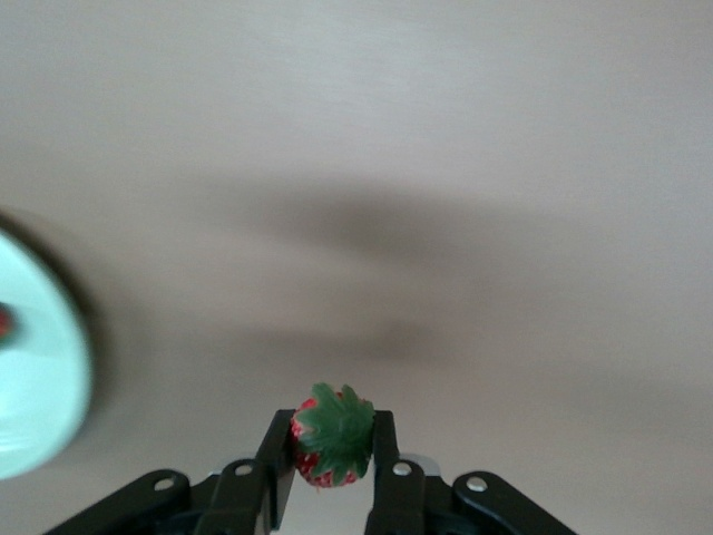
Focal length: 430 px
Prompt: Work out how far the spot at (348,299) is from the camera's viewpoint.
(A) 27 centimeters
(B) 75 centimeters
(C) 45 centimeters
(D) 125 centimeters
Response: (A)

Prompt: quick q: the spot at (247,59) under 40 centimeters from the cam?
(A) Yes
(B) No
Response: (A)

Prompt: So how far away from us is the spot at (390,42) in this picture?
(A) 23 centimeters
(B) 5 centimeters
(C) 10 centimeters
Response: (A)

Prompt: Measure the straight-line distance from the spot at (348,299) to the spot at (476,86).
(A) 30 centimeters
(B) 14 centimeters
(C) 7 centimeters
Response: (B)

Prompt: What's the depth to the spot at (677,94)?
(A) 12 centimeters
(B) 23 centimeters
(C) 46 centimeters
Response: (B)

